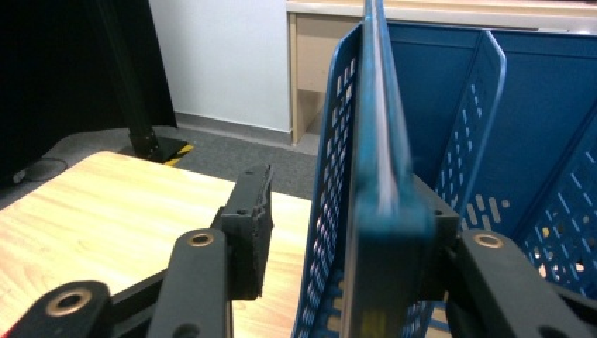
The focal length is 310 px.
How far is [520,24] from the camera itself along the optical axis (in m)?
1.061

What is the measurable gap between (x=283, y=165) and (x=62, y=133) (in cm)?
110.7

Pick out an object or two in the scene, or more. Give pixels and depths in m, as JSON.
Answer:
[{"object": "rack", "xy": [535, 106], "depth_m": 0.216}]

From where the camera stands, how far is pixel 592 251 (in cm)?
18.4

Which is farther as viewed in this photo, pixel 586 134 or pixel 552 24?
pixel 552 24

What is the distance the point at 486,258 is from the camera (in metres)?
0.061

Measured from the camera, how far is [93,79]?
4.633 ft

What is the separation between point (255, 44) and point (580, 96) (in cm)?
139.9

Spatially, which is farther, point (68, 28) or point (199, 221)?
point (68, 28)

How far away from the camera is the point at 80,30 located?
1.276 m

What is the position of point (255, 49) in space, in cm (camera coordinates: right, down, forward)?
(-20.0, -56.6, 145.2)

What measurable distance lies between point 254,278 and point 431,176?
23.5 centimetres

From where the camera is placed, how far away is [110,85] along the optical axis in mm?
1457

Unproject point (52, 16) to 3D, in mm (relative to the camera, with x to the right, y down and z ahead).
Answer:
(-977, -610, 1212)

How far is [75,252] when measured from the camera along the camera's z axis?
0.393 metres

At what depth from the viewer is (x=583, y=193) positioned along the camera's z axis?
0.200m

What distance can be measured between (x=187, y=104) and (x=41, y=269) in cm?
155.1

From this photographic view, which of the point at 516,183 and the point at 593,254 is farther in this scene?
the point at 516,183
